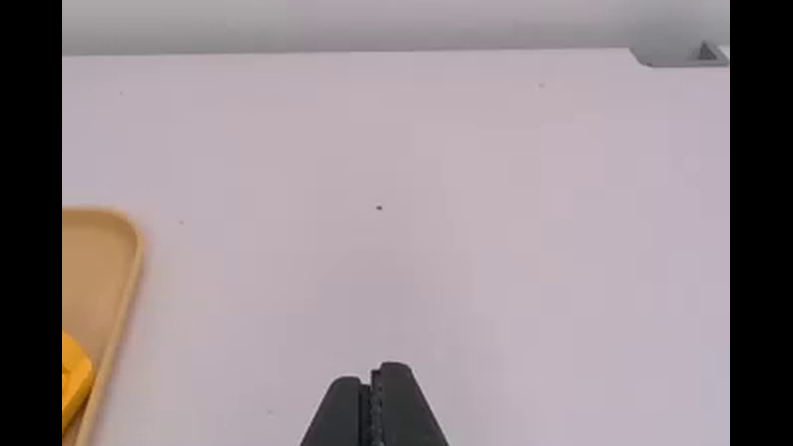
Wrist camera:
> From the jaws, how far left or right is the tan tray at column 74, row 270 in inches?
5.6 in left
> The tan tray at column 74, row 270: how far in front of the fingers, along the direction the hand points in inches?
Approximately 9.3 in
